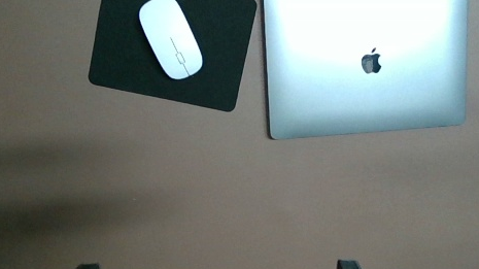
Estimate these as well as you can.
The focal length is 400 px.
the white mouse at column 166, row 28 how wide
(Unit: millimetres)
Probably around 57 millimetres.

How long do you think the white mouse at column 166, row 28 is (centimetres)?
Estimated 11.0 centimetres.

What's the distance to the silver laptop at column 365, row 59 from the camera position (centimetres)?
It's about 57.5 centimetres away.

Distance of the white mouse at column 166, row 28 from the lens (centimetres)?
Around 52.9 centimetres.

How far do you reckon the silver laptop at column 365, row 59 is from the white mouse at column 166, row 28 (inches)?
I get 11.1 inches.

